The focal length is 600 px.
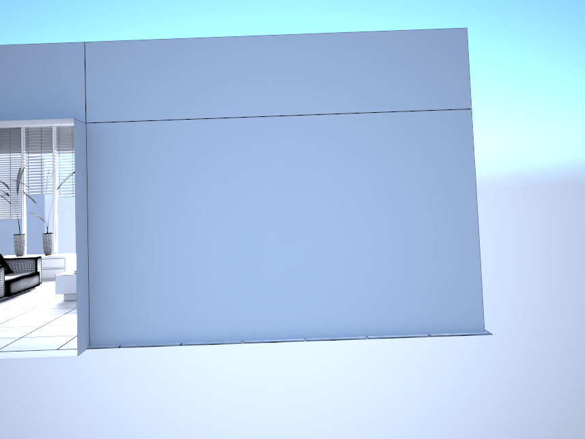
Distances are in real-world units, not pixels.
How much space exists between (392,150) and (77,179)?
3101 millimetres

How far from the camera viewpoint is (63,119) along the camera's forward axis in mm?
5644

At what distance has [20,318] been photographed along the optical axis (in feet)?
25.0

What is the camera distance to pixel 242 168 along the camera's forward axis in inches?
237

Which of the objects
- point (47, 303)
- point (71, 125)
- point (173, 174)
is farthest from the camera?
point (71, 125)

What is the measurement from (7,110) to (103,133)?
1004mm

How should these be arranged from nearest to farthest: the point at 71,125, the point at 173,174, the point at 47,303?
1. the point at 173,174
2. the point at 47,303
3. the point at 71,125

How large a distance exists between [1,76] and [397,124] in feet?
13.3

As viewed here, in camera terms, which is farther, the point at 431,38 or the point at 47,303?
the point at 47,303

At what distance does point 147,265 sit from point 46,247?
6626 mm

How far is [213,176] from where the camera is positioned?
602cm

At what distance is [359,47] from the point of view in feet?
19.7

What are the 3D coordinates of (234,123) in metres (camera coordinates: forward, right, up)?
(6.00, -0.58, 0.97)

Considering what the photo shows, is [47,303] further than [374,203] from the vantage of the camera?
Yes

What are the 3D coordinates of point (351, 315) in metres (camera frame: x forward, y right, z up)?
(6.10, 0.58, -0.94)

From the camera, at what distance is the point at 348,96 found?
6026mm

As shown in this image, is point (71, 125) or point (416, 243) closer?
point (416, 243)

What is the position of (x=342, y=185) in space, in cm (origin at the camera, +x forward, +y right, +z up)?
(605, 50, 34)

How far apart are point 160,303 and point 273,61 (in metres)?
2.67

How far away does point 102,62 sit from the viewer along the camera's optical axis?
19.5ft

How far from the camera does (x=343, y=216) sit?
19.9 feet

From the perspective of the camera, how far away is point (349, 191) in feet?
19.9

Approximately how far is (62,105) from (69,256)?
637 centimetres
